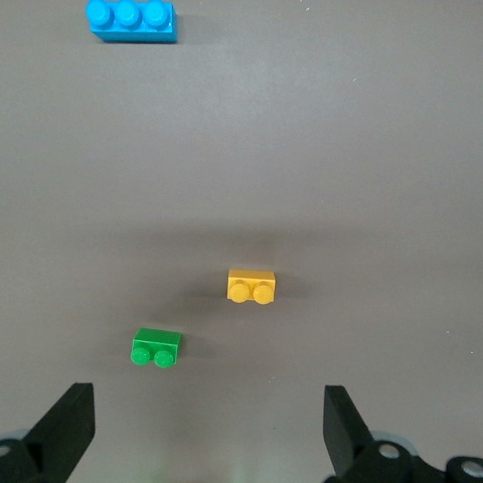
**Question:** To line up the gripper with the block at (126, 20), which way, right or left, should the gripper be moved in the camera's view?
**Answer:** left

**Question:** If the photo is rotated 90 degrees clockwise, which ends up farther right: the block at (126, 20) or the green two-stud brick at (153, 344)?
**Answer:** the block

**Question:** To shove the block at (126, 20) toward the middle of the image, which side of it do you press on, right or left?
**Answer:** left

